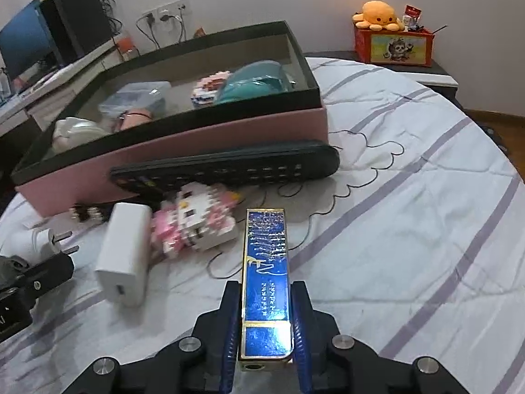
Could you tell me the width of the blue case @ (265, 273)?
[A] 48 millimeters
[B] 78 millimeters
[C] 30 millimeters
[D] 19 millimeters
[D]

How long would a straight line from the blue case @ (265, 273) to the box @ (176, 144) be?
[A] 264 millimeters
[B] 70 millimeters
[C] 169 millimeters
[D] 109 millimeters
[D]

